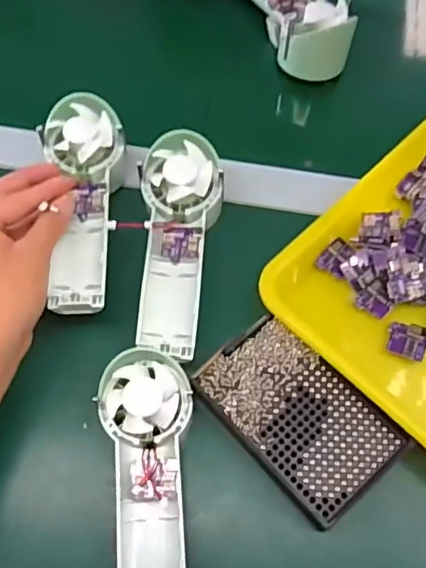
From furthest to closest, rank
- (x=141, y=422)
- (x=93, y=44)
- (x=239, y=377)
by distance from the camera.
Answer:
(x=93, y=44) → (x=239, y=377) → (x=141, y=422)

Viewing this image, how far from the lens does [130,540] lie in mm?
345

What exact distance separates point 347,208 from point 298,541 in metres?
0.25

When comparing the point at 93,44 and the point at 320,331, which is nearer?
the point at 320,331

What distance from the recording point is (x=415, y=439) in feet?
1.21

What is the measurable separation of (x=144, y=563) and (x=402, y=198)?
13.53 inches

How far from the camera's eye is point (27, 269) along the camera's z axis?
1.276ft

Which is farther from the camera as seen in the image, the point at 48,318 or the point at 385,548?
the point at 48,318

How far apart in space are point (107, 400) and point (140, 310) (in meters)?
0.07

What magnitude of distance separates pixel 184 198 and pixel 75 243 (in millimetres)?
90

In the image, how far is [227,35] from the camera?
101.7cm

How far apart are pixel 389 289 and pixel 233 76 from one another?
740mm

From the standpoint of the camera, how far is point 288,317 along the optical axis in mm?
413

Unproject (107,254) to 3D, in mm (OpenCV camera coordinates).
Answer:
(-79, -20, 420)

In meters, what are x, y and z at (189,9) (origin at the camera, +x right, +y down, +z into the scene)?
(-0.039, -0.457, 0.995)

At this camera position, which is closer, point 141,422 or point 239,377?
point 141,422

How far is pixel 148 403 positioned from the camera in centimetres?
36.0

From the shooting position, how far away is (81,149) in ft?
1.46

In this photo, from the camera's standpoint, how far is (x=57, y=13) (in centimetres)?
95.2

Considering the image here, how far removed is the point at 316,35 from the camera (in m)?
0.51

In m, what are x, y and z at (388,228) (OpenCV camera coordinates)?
(0.137, -0.041, 0.444)

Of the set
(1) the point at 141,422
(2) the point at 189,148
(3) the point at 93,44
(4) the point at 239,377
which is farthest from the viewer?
(3) the point at 93,44

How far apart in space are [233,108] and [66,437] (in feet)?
2.73
